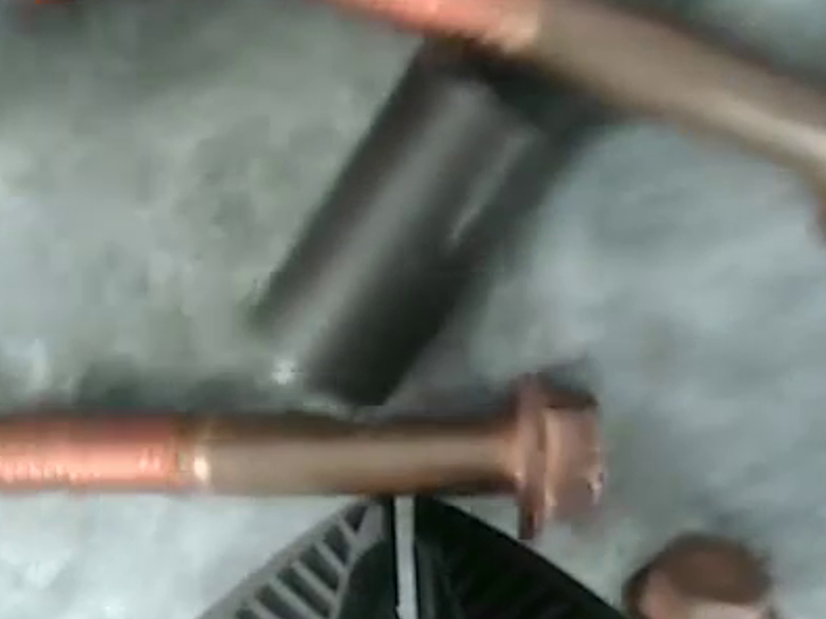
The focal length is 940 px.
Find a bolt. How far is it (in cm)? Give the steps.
Pixel: (297, 452)
Edges: (6, 491), (601, 450)
Apparent size = sqrt((601 - 6)^2 + (491 - 450)^2) = 596 px
Physical size: about 7.5 cm
Depth = focal length * physical size / apparent size = 940 * 7.5 / 596 = 11.8 cm
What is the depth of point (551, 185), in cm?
10.4
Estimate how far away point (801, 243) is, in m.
0.104
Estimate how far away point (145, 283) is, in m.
0.113
